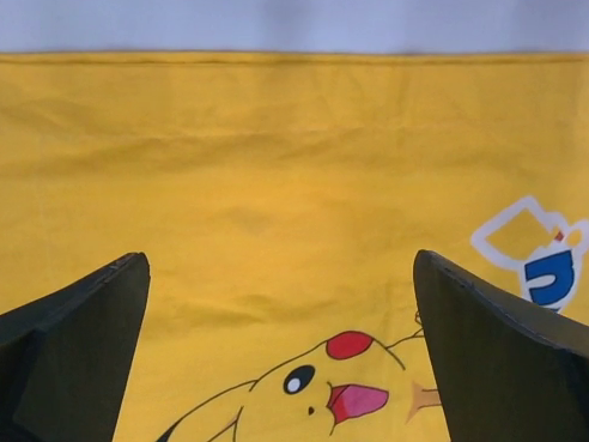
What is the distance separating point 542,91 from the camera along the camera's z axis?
0.347 metres

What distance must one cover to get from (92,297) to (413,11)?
27.9cm

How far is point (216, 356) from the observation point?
0.347 meters

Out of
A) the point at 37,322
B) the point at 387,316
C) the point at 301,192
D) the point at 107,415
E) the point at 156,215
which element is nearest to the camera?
the point at 37,322

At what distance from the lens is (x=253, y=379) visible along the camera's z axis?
1.188ft

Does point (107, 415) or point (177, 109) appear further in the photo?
point (177, 109)

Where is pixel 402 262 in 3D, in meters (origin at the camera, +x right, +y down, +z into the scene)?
(0.082, 0.032, 0.362)

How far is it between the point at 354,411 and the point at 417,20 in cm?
30.7

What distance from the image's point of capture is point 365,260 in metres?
0.353

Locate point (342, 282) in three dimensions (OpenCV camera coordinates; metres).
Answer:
(0.036, 0.045, 0.354)

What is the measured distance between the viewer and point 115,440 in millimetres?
350

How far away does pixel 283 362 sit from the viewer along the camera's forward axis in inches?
14.30

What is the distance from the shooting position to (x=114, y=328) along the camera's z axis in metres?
0.119

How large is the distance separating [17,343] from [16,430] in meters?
0.014

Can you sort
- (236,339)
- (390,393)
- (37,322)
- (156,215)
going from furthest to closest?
(390,393) → (236,339) → (156,215) → (37,322)

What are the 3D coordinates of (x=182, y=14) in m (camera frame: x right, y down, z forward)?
(-0.065, -0.120, 0.265)

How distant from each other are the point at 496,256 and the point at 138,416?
1.004ft

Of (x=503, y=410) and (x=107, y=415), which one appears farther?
(x=107, y=415)

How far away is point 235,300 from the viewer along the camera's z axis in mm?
336

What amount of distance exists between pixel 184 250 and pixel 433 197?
7.28 inches

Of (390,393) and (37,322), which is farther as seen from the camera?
(390,393)

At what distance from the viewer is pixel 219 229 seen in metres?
0.314

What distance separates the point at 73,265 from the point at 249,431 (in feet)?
0.637
